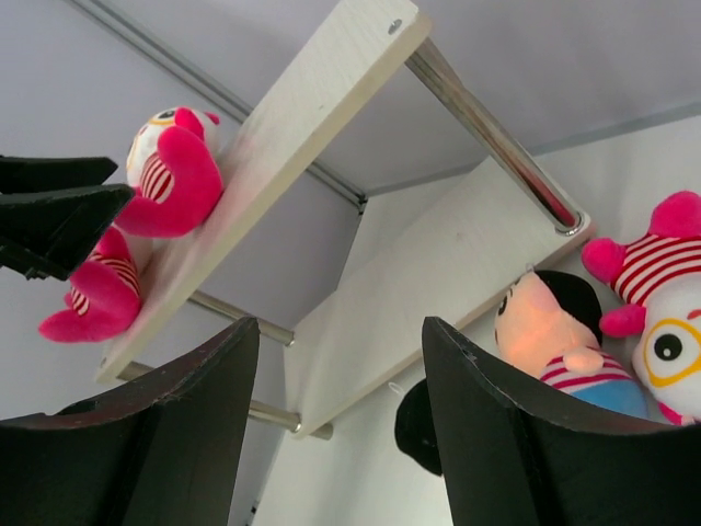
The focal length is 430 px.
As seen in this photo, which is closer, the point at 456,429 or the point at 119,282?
the point at 456,429

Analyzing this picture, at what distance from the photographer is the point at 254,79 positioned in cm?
71.5

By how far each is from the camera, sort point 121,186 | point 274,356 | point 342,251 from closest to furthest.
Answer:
1. point 121,186
2. point 274,356
3. point 342,251

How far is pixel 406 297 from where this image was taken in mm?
587

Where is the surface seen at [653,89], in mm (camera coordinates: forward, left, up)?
(490, -350, 205)

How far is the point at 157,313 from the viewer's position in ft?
1.374

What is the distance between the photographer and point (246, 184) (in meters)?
0.383

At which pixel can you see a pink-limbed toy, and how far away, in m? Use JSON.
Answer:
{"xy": [669, 362], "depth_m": 0.325}

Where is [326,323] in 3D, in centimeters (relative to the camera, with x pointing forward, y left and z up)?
(69.6, 3.8, -9.3)

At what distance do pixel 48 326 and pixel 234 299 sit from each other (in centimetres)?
36.0

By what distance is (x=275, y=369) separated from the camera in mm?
817

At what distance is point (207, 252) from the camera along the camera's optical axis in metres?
0.380

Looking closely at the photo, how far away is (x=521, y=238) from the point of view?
490mm

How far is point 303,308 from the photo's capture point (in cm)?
86.5

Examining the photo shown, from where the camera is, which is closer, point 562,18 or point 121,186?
point 121,186

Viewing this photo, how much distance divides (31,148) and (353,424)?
0.617 meters

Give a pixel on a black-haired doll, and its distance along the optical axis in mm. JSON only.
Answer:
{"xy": [549, 329], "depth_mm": 384}

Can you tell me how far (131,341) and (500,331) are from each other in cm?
37.5

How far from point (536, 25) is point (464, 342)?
1.608 ft
